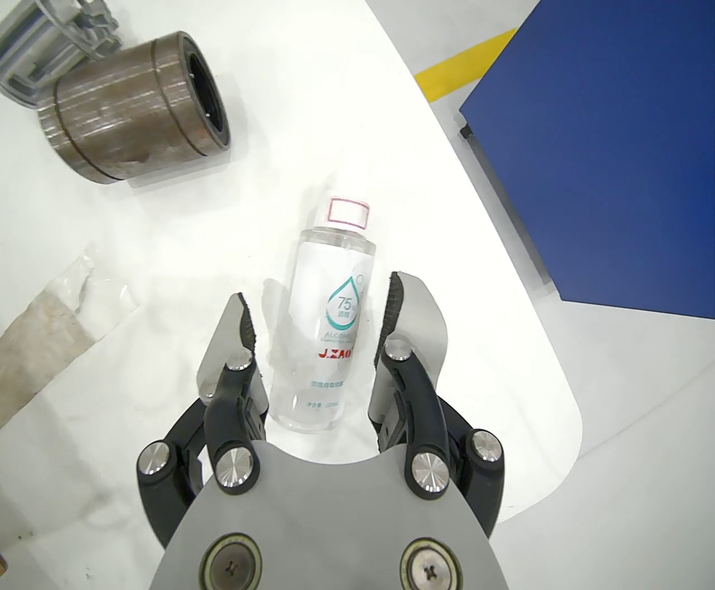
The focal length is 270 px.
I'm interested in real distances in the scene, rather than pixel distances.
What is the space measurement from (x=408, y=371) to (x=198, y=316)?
0.132 m

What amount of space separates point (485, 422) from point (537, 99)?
2.063 ft

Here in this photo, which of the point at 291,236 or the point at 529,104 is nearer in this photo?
the point at 291,236

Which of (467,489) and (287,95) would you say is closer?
(467,489)

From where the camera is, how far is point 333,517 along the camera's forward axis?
5.3cm

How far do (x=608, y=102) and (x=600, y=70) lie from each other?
48 mm

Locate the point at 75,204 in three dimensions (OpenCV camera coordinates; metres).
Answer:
(-0.158, -0.052, 0.157)

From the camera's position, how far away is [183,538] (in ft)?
0.163

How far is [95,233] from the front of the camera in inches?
6.23

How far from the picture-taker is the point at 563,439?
16.5cm

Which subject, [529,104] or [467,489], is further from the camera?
[529,104]

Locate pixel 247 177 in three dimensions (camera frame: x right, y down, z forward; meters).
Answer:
(-0.053, -0.064, 0.154)

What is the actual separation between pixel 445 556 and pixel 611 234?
0.688m

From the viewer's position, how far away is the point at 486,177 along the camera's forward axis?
0.854m

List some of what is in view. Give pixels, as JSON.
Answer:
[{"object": "clear bottle", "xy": [330, 335]}]

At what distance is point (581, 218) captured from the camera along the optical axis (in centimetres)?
52.9

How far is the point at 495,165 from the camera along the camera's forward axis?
734 millimetres

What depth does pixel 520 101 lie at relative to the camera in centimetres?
52.5
